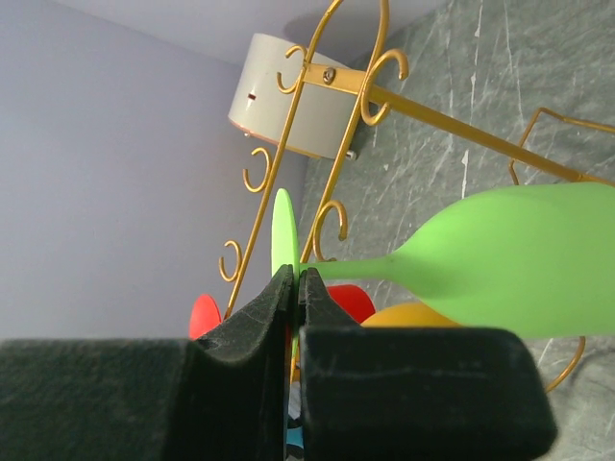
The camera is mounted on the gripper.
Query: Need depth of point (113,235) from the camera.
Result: Around 80.0 centimetres.
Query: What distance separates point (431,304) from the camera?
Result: Around 18.2 centimetres.
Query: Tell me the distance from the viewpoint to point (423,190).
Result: Around 60.5 centimetres.
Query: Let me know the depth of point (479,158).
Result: Around 51.8 centimetres.
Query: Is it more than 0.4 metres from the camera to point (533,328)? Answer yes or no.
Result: No.
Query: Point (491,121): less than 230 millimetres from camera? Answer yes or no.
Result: No.
